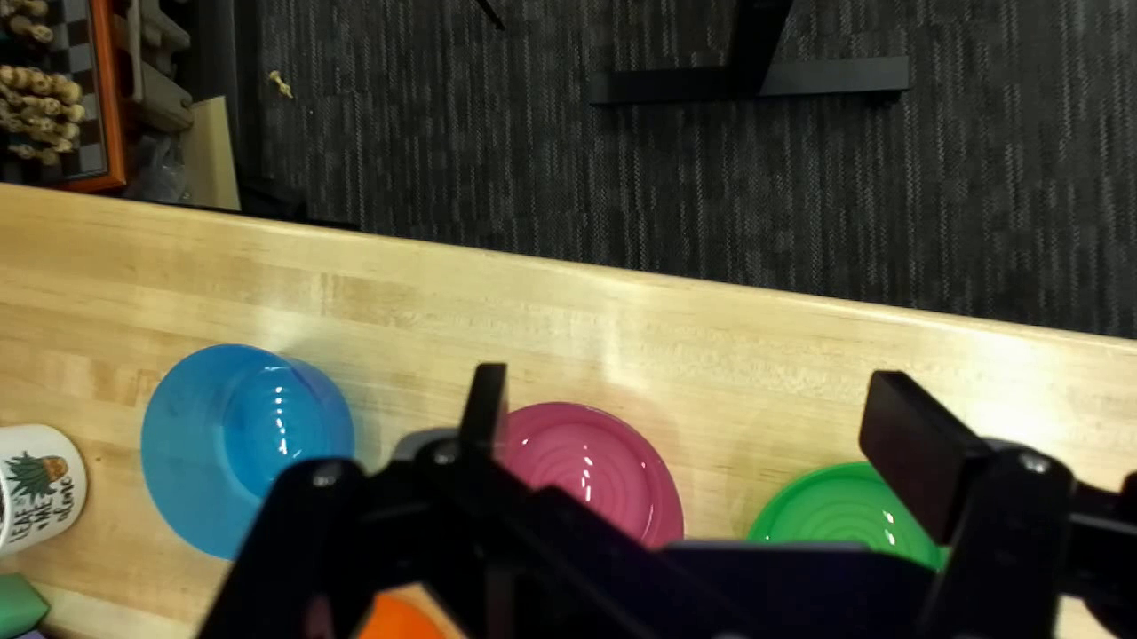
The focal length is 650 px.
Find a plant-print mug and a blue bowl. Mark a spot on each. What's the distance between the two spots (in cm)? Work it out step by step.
Plant-print mug: at (41, 462), depth ≈ 40.4 cm
Blue bowl: at (246, 411), depth ≈ 40.6 cm
Difference in the image plane ≈ 13.0 cm
Depth difference = 40.6 - 40.4 = 0.2 cm
Total distance = √(difference in the image plane² + depth difference²) = √(13.0² + 0.2²) = 13.0 cm
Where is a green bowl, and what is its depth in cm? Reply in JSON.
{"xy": [838, 504], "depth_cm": 34.2}
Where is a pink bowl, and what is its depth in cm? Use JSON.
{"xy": [570, 449], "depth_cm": 35.6}
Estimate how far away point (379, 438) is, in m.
0.391
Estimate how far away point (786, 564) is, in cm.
9.1
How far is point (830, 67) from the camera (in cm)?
117.9
